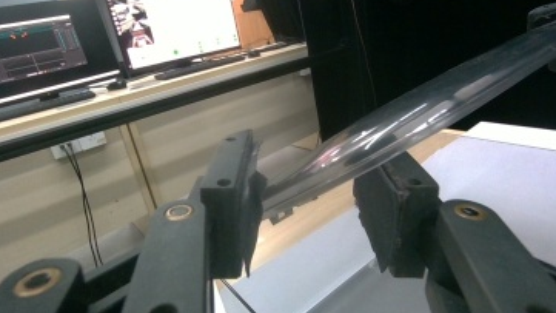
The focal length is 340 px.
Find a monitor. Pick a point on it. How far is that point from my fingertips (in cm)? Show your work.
Where the fingertips would meet: pixel (301, 159), depth ≈ 11.4 cm
Monitor: pixel (173, 22), depth ≈ 158.4 cm
Ahead = object depth - fingertip depth = 158.4 - 11.4 = 147.0 cm
Right of the fingertips ≈ -48.5 cm
Down from the fingertips ≈ -55.5 cm
Distance = sqrt(ahead^2 + right^2 + down^2) = sqrt(147.0^2 + (-48.5)^2 + (-55.5)^2) = 164.4 cm
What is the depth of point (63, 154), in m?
1.120
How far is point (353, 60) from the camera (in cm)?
139.4
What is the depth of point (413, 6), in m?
1.273
